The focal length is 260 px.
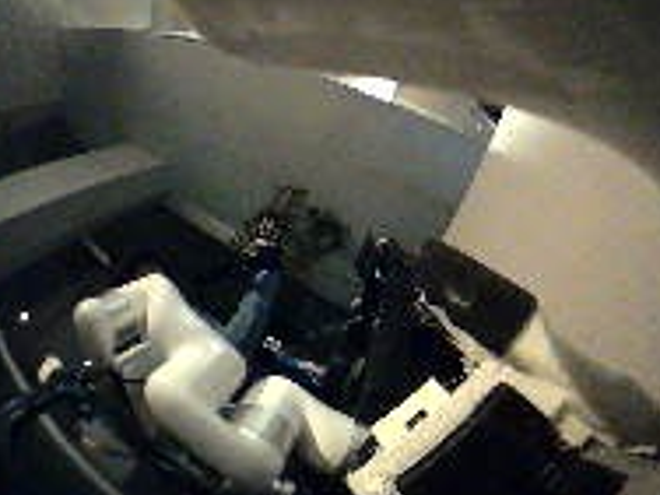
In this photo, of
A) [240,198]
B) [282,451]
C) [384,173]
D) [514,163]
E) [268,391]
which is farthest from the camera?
[240,198]

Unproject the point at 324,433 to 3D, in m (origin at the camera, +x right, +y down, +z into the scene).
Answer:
(-0.010, 0.266, 0.340)

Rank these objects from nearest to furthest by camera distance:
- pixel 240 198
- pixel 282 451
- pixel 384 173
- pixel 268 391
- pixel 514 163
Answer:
pixel 282 451 → pixel 268 391 → pixel 514 163 → pixel 384 173 → pixel 240 198

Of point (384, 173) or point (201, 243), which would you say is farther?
point (201, 243)

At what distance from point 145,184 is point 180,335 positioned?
9.998 ft

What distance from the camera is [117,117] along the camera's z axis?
2.66 meters

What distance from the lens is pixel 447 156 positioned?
1734 millimetres

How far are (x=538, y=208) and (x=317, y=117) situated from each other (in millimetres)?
1864

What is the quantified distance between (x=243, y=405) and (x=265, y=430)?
0.171ft

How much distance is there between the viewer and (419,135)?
1721 mm

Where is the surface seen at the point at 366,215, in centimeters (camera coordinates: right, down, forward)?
(31.4, -26.5, 223.5)

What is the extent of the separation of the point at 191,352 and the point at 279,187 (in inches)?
85.55

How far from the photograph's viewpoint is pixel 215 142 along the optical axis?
7.715ft

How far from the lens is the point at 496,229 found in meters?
0.49

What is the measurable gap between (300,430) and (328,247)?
7.239 ft

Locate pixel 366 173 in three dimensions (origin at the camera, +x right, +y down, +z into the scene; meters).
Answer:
(0.290, -0.578, 2.025)

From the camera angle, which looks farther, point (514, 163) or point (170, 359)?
point (514, 163)

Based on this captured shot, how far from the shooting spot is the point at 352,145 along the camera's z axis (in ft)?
6.34

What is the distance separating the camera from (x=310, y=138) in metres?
2.02

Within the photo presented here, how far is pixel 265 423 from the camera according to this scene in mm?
306

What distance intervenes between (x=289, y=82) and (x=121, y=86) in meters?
2.46

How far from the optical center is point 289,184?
91.49 inches

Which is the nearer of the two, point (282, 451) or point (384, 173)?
point (282, 451)
